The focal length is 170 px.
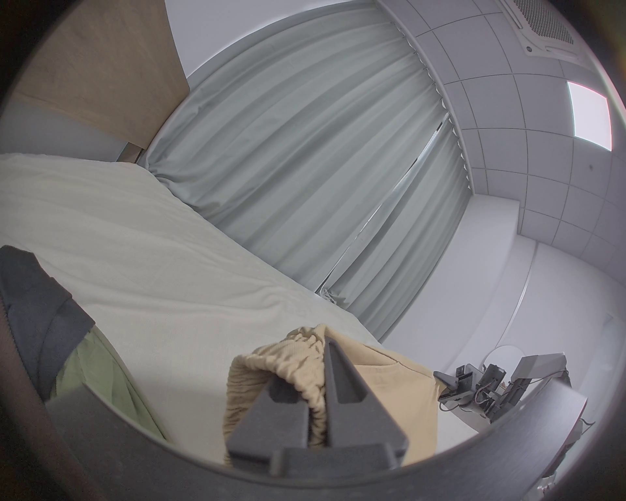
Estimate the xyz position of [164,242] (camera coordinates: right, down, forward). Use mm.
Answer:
(-377, -22, 343)

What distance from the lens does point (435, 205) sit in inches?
62.51

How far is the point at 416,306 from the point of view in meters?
1.877

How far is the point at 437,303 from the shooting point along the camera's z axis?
1.744 metres

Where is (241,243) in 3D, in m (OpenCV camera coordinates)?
(-0.428, -0.046, 0.966)

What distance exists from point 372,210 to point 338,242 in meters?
0.380

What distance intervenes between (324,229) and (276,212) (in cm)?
34.6

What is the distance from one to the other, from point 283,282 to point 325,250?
445mm

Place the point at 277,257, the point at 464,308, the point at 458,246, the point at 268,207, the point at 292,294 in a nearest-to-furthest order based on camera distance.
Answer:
1. the point at 292,294
2. the point at 268,207
3. the point at 277,257
4. the point at 464,308
5. the point at 458,246

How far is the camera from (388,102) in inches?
39.22

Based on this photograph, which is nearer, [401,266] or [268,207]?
[268,207]

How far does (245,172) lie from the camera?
823 millimetres

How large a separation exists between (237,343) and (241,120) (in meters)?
1.021

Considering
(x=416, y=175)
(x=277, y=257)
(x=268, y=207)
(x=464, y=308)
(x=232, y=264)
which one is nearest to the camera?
(x=232, y=264)

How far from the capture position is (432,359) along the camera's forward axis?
150.0 cm

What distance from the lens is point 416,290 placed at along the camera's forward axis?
6.135 ft

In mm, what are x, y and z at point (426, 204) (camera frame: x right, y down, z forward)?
(1175, -478, 1514)

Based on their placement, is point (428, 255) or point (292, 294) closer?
point (292, 294)

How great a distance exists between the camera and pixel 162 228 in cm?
38.5

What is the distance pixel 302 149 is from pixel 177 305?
102.9 centimetres

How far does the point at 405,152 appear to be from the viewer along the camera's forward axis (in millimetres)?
1235

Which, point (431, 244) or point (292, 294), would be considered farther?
point (431, 244)

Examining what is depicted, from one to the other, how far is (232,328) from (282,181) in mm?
856
